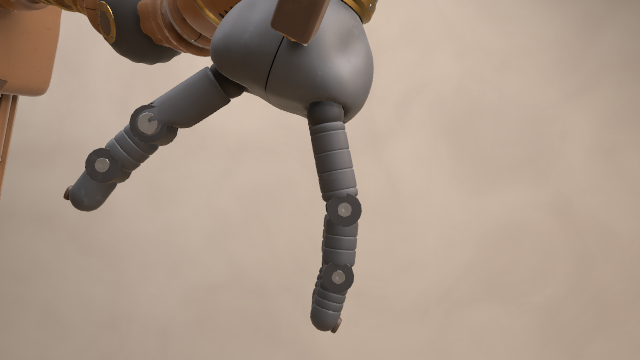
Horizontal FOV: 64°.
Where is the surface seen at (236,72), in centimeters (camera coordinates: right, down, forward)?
(-4.4, -5.6, 27.0)

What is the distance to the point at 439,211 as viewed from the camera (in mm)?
1561

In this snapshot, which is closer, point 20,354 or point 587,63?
point 587,63

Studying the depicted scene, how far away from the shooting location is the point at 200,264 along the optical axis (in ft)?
5.21

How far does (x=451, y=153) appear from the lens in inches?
60.80

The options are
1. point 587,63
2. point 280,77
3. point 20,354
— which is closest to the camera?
point 280,77

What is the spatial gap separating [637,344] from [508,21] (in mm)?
1063

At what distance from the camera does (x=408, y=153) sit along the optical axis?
5.072ft

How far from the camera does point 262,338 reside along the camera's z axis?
160.6 centimetres

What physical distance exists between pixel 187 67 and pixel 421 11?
27.84 inches

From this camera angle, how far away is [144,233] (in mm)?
1580

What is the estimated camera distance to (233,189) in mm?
1564

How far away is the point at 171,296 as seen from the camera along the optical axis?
1598 millimetres

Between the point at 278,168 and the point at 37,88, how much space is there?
71.1cm

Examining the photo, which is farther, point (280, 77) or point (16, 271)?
point (16, 271)

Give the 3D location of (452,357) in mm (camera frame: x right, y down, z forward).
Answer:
(411, 551, 1604)

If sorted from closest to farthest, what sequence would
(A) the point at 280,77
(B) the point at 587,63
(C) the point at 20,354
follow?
(A) the point at 280,77 → (B) the point at 587,63 → (C) the point at 20,354

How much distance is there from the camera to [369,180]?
5.103ft

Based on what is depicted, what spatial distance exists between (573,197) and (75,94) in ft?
5.00

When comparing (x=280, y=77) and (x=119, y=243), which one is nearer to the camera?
(x=280, y=77)

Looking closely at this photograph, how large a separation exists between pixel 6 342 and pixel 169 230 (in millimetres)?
633

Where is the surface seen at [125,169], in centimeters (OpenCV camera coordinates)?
(-10.8, -0.6, 28.7)

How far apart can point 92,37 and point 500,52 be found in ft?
3.95
